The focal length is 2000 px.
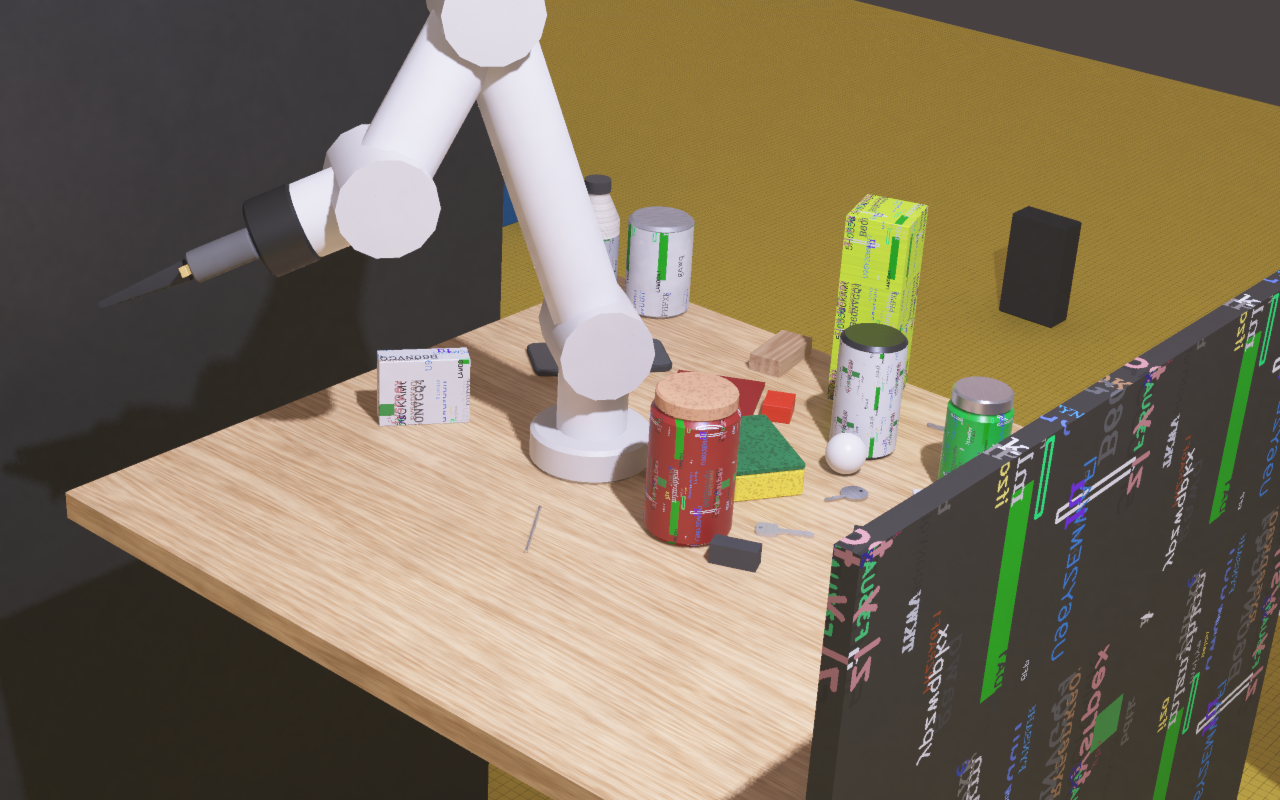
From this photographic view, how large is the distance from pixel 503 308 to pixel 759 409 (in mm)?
2484

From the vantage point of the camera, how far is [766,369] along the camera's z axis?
2.135 metres

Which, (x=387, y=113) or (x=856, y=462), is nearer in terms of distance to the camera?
(x=387, y=113)

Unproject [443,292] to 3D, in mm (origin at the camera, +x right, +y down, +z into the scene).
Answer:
(-239, -131, 2437)

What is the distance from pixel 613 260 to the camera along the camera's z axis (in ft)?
7.338

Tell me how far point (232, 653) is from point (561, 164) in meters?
0.873

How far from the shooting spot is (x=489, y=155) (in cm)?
242.2

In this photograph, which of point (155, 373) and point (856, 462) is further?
point (155, 373)

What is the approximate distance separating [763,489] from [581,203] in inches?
12.61

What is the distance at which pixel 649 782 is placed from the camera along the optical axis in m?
1.482

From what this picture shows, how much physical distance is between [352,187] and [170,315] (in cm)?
50.5

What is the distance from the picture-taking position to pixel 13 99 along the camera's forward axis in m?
1.877

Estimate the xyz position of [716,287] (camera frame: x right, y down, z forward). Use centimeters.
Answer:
(17.8, -26.2, 467.5)

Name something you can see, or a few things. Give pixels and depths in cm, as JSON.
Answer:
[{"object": "box", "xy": [879, 269], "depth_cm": 201.0}, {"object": "block", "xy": [779, 406], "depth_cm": 202.6}]

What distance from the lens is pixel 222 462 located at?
1.893 m

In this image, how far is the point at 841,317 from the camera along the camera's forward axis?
204.8cm

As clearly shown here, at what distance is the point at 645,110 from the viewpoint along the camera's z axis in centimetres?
585.9

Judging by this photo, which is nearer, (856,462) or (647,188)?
(856,462)
